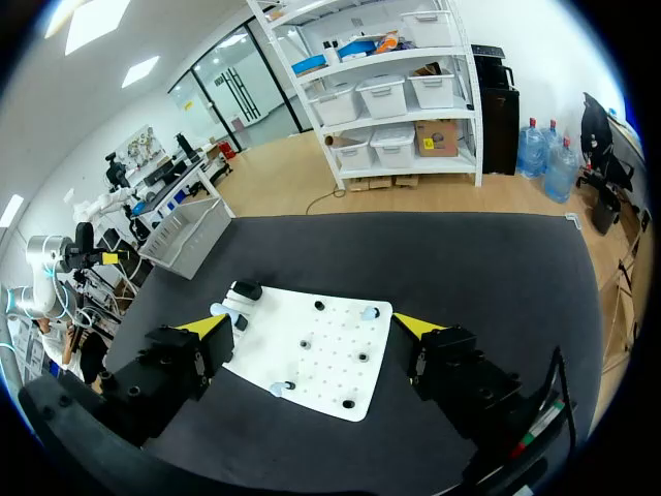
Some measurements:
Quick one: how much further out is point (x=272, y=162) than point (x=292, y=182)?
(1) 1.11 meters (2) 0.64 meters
(2) 0.64 meters

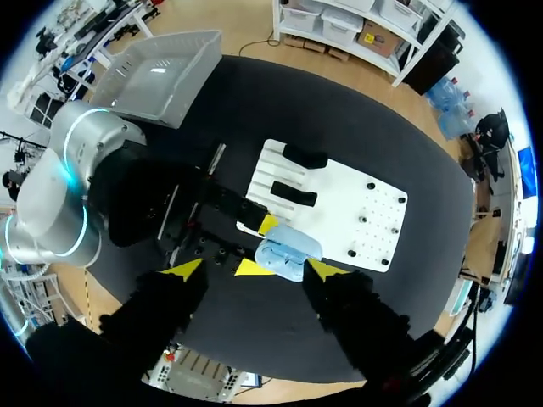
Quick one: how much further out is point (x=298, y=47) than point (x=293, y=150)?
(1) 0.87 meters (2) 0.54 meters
(1) 0.87 meters

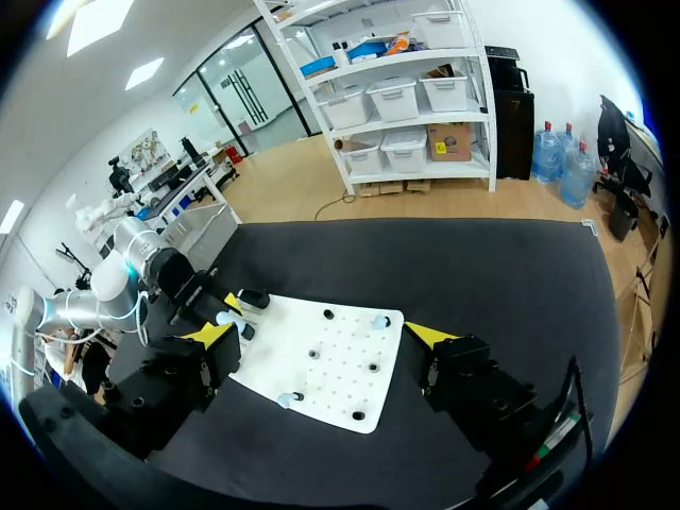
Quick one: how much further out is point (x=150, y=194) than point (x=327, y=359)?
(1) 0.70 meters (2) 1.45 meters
(2) 1.45 meters

